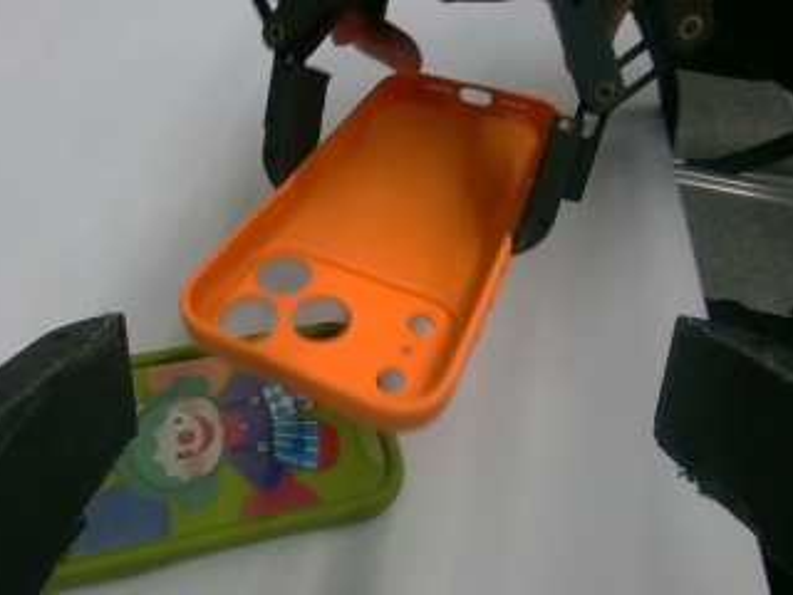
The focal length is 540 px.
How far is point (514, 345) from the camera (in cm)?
23.2
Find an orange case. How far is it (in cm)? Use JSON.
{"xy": [370, 254], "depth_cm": 16.9}
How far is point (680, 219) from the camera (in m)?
0.283
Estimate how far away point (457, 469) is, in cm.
20.0
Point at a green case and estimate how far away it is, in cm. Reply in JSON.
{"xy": [246, 467], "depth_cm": 18.5}
